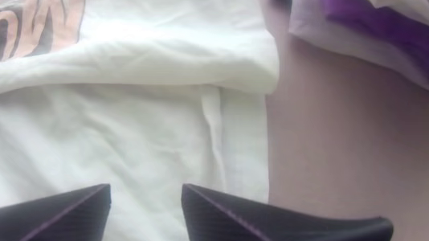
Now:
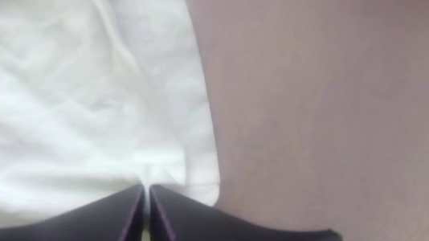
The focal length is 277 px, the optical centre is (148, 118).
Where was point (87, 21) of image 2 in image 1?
[198, 160]
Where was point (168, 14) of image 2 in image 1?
[255, 174]
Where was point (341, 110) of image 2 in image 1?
out of view
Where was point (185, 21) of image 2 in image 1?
[264, 181]
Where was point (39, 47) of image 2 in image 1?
[152, 165]
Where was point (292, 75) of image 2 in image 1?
hidden
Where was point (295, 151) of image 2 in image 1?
out of view
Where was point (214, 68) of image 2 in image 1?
hidden
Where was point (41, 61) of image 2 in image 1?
[151, 177]
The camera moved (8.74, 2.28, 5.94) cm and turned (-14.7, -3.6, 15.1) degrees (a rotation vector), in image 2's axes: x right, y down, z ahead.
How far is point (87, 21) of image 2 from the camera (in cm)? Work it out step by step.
Same point in image 1: (198, 160)
Lens distortion: too large to triangulate
Depth by eye ≈ 15.1 cm
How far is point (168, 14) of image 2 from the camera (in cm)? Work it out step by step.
Same point in image 1: (255, 174)
Lens distortion: too large to triangulate
Depth by eye ≈ 13.8 cm
